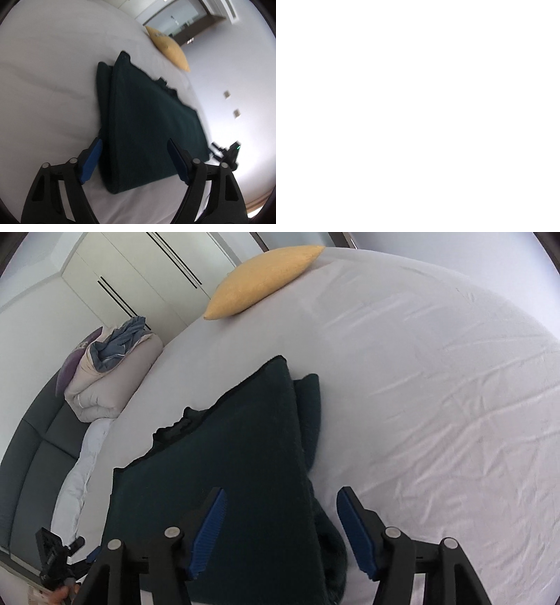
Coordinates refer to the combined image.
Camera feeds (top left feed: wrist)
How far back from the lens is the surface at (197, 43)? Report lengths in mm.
1859 millimetres
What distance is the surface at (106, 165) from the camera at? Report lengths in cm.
11.6 centimetres
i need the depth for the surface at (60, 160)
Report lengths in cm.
8.8 centimetres
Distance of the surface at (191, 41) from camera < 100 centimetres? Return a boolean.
False
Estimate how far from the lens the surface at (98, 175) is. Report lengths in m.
0.108 metres
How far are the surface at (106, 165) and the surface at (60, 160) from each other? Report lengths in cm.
5.7 centimetres
